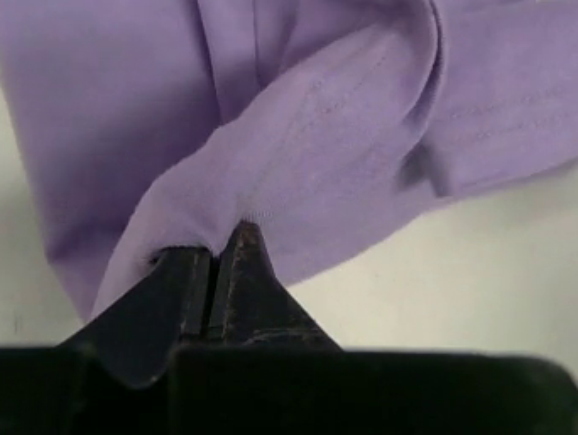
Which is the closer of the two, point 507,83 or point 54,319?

That's point 507,83.

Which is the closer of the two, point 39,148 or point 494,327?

That's point 39,148.

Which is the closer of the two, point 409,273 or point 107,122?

That's point 107,122.

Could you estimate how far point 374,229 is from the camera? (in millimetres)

194 millimeters, roughly.

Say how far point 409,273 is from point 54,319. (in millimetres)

Around 155 millimeters.

